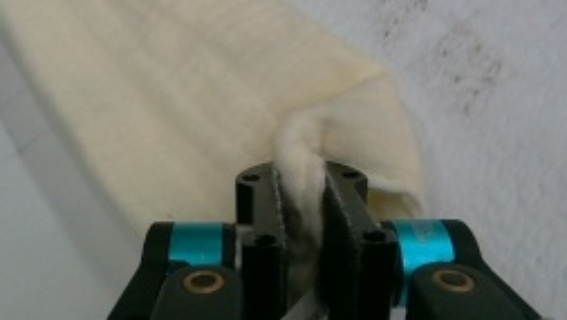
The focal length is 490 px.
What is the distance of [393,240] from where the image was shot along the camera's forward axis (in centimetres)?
7.3

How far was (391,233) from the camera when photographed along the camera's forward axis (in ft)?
0.245

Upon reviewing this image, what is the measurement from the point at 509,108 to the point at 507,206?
27 millimetres

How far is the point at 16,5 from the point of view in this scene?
0.172 m

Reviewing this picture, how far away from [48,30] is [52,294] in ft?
0.309

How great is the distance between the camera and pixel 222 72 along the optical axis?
0.142 m

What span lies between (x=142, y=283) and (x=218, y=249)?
0.014m

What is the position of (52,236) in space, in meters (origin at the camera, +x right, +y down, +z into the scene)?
(-0.062, 0.020, 0.125)

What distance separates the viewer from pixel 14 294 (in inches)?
4.64

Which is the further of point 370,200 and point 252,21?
point 252,21

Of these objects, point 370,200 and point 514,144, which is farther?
point 514,144

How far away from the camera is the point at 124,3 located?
164mm

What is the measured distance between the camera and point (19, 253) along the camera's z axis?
0.123 metres

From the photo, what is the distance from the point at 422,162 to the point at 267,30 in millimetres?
64

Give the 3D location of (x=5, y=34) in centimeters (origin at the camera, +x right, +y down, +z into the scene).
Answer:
(-9.7, -4.4, 16.5)

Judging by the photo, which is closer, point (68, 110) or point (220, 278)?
point (220, 278)

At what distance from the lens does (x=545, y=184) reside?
11.6 cm

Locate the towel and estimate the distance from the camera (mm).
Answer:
[184,63], 147 mm
